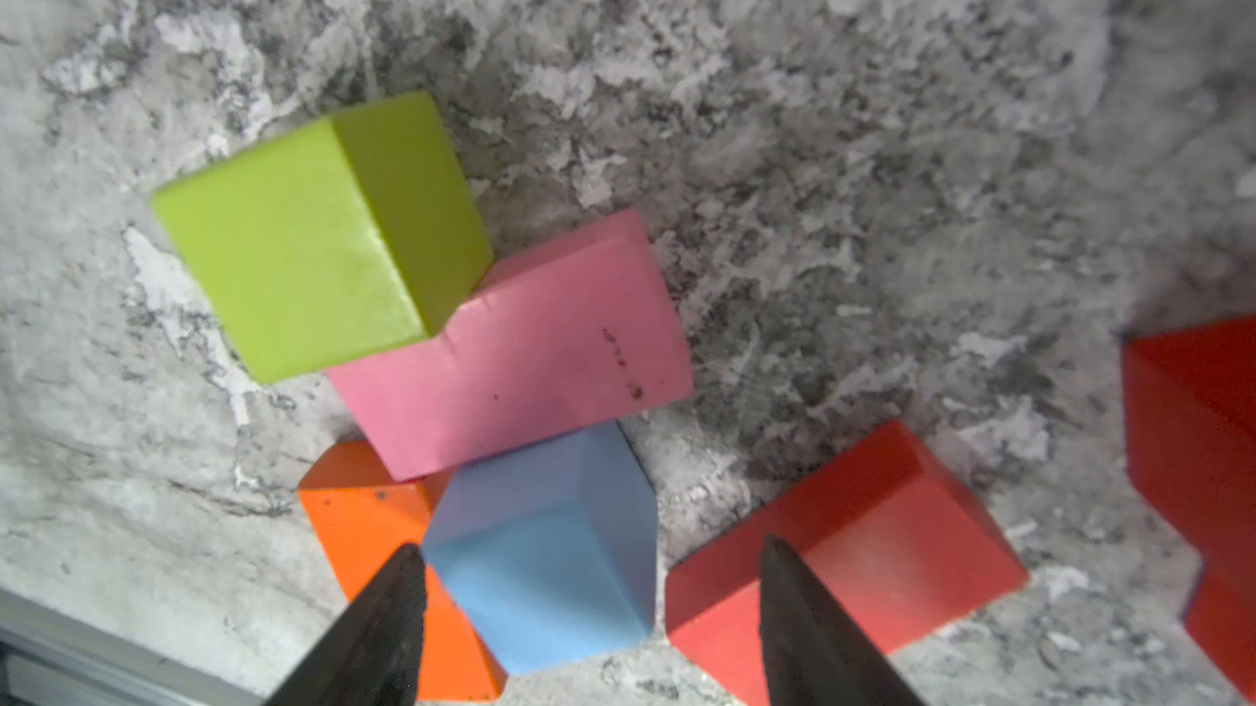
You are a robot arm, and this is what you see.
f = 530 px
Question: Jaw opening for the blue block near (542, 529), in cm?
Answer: 4.0 centimetres

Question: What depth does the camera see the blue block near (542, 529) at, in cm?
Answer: 8.6 centimetres

